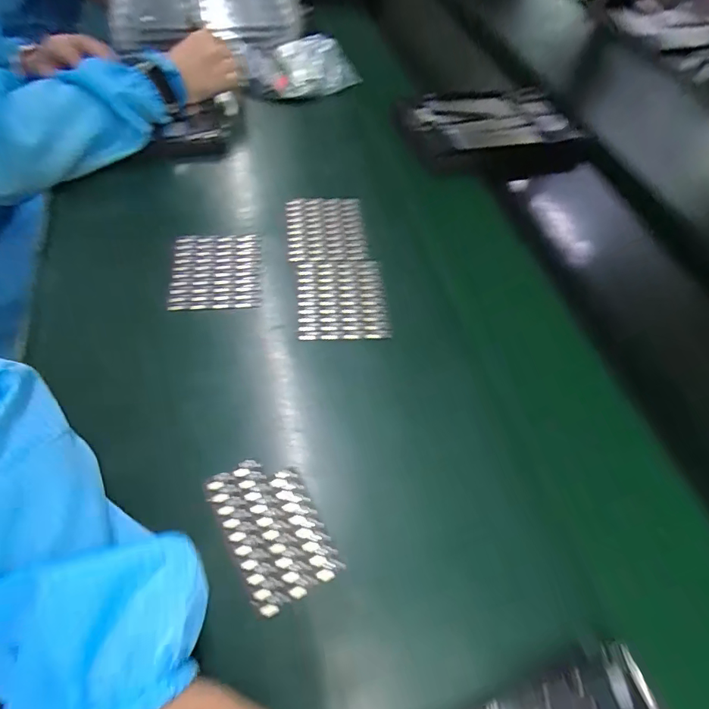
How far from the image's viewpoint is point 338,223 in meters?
0.546

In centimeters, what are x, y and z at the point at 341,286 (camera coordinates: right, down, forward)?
(-1.3, -6.8, 46.3)

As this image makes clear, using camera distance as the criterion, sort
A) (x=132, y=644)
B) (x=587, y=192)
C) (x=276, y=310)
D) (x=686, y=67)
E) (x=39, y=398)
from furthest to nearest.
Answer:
1. (x=686, y=67)
2. (x=587, y=192)
3. (x=276, y=310)
4. (x=39, y=398)
5. (x=132, y=644)

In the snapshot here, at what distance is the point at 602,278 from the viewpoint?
0.891m

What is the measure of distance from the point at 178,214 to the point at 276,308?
0.247 meters

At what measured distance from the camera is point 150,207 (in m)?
0.599

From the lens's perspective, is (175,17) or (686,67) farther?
(686,67)

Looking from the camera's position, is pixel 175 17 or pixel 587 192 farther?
pixel 587 192

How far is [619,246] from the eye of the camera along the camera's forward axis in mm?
857

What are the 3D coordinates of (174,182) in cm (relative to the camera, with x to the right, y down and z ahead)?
(-23.3, -22.2, 59.8)

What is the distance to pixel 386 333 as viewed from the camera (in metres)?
0.428

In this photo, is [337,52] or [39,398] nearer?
[39,398]

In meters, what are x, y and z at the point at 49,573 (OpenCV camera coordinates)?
(-0.150, 0.108, 0.226)

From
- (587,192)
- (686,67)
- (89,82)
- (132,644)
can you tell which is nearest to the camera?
(132,644)

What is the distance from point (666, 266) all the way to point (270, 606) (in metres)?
0.917

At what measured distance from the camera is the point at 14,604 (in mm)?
226

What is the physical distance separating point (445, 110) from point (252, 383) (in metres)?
0.537

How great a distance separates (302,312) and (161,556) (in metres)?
0.249

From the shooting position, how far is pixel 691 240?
2.743 ft

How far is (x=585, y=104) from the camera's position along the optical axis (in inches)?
42.77

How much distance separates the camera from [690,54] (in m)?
0.962

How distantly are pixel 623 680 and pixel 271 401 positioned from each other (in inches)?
11.34

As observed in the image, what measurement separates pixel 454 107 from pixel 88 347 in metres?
0.666
